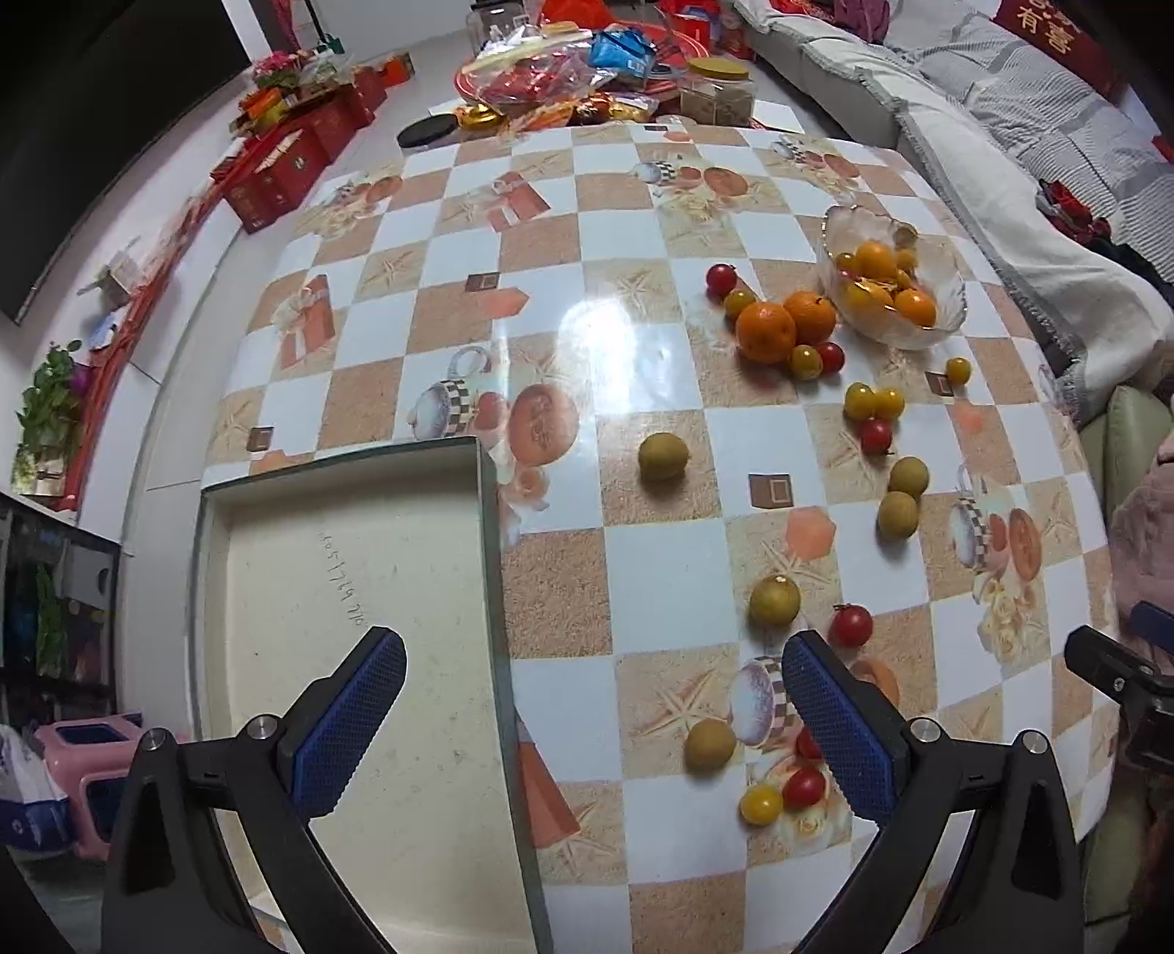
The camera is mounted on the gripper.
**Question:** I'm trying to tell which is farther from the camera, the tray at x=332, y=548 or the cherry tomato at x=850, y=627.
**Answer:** The tray is more distant.

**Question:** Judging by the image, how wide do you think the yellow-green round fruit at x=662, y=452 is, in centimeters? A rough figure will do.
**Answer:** 3 cm

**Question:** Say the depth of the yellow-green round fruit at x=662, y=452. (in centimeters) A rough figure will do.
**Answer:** The camera is 23 cm from the yellow-green round fruit at x=662, y=452.

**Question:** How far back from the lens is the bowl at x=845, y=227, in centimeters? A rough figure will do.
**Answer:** Close to 26 cm.

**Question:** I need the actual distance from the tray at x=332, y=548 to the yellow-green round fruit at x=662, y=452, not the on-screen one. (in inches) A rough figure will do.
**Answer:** Straight line: 8 in.

